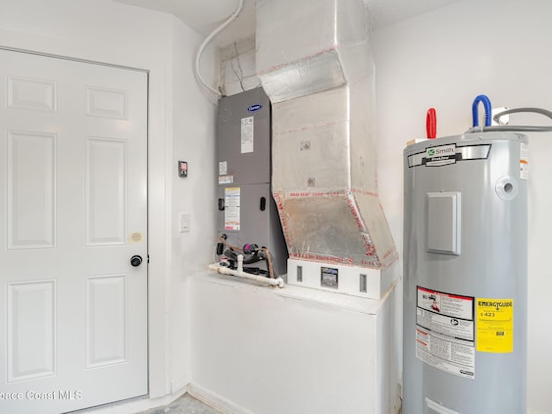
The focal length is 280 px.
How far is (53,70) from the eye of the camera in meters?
1.55

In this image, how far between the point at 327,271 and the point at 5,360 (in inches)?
71.8

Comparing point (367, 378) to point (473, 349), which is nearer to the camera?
point (473, 349)

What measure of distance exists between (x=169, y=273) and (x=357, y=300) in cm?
119

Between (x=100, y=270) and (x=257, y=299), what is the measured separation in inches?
38.8

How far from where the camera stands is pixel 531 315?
1.52m

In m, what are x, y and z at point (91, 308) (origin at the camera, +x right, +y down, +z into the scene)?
(-1.12, 0.62, 1.64)

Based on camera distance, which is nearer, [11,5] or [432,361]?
[432,361]

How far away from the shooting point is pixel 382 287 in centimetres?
145

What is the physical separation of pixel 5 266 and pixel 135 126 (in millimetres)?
1064

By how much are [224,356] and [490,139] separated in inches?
69.8

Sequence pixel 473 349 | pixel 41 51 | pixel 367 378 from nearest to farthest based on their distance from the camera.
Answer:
1. pixel 473 349
2. pixel 367 378
3. pixel 41 51

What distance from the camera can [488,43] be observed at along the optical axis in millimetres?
1582

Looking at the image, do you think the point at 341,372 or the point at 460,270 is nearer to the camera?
the point at 460,270

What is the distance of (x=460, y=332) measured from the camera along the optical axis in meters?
1.07

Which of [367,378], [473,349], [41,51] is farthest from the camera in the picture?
[41,51]

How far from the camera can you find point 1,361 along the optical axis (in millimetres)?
1441

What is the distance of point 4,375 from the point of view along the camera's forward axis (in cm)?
145

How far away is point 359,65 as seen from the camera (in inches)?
60.2

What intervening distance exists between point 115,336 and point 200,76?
185 centimetres

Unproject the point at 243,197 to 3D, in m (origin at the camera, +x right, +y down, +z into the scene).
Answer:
(-0.22, -0.06, 1.86)

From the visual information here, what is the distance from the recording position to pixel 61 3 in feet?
5.07

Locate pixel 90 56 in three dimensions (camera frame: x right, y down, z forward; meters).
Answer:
(-1.11, -0.90, 1.62)
